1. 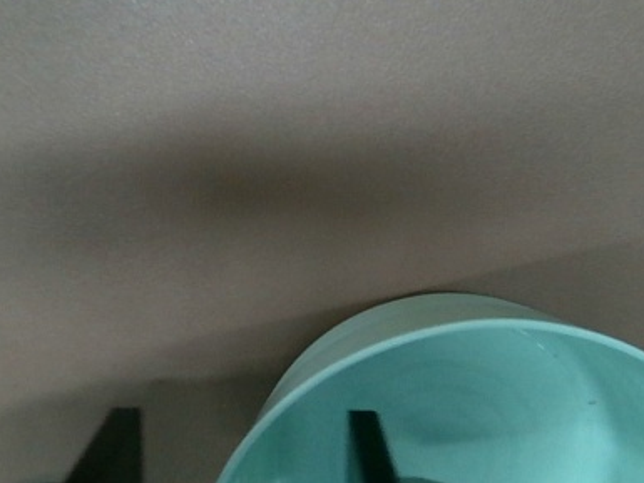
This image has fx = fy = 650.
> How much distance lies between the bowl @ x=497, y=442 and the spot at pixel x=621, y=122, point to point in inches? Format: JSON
{"estimate_in": 3.5}
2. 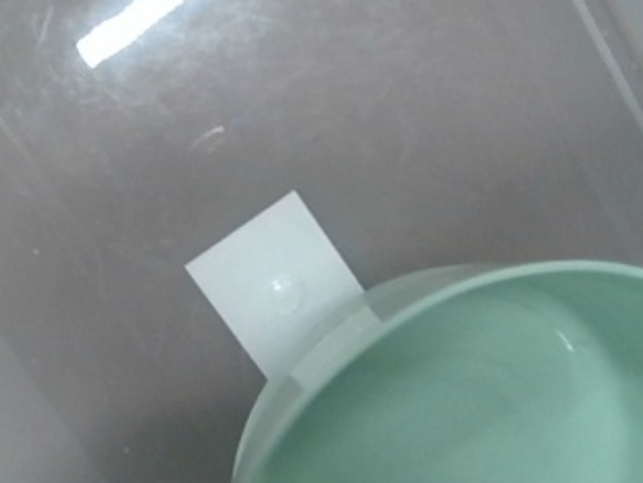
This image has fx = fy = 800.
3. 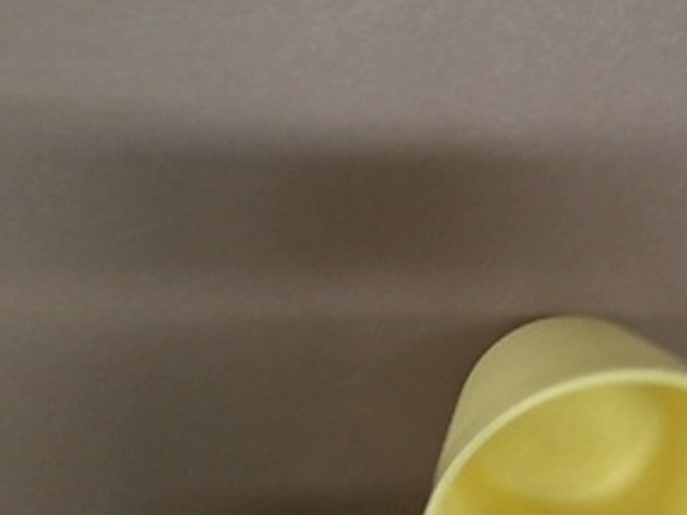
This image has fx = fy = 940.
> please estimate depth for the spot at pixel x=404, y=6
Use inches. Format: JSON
{"estimate_in": 8.9}
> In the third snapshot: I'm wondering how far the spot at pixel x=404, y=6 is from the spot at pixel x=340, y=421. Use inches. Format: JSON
{"estimate_in": 4.1}
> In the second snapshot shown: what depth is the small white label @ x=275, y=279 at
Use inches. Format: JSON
{"estimate_in": 8.2}
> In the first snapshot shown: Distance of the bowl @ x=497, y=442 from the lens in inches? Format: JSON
{"estimate_in": 7.1}
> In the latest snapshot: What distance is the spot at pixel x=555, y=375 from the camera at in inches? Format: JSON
{"estimate_in": 6.6}
